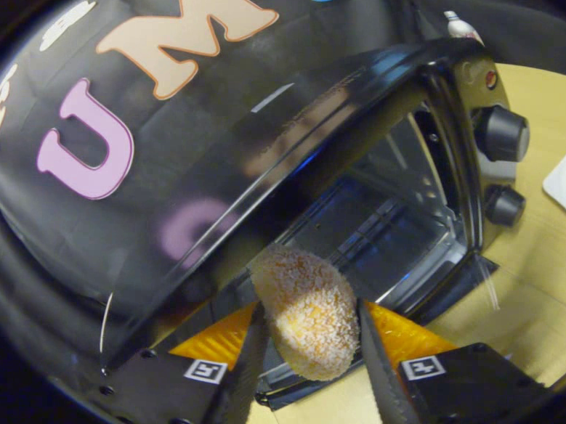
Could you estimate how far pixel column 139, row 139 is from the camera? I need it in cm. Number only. 43.4
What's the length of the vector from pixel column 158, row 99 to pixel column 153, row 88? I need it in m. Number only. 0.031
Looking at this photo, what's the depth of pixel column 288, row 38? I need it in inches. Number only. 15.4
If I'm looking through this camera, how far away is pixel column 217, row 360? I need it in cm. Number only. 7.5
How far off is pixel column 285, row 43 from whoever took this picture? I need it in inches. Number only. 15.7
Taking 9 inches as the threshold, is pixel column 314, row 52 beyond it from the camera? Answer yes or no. Yes.
